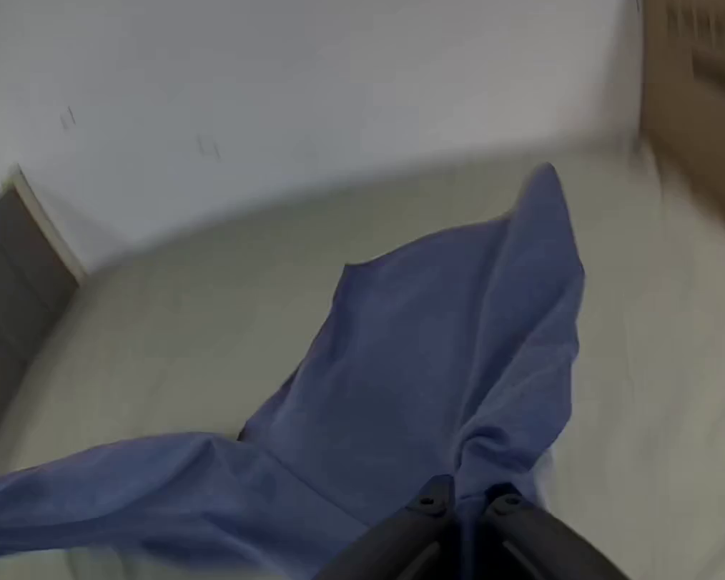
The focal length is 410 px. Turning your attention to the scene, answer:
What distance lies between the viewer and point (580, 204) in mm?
557

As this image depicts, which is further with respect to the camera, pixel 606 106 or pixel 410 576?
pixel 606 106

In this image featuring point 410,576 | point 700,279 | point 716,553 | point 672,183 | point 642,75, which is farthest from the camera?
point 642,75

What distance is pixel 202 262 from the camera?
2.587 feet

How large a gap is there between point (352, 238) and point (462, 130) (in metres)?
0.336

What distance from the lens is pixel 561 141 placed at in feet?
2.441

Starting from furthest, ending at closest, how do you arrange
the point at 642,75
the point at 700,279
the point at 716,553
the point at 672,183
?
the point at 642,75
the point at 672,183
the point at 700,279
the point at 716,553

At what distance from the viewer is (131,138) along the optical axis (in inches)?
32.17

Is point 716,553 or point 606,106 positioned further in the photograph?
point 606,106

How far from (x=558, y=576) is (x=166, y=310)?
2.479 ft

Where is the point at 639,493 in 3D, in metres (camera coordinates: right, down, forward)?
(0.213, 0.165, 0.242)

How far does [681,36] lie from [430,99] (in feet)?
1.593

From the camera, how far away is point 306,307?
1.850ft

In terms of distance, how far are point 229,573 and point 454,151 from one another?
799mm

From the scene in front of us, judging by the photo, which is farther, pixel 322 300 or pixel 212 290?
pixel 212 290

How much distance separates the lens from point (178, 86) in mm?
742

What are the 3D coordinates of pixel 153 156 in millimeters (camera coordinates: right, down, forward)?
(-493, -300, 848)

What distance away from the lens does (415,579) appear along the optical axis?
66mm

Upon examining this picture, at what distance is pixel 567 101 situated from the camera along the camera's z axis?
2.290 feet

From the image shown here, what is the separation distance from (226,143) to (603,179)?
2.459 feet

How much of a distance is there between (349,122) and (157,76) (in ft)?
1.409

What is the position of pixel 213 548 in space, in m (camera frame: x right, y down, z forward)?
(-0.157, 0.238, 0.328)

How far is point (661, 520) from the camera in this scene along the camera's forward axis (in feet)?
0.718
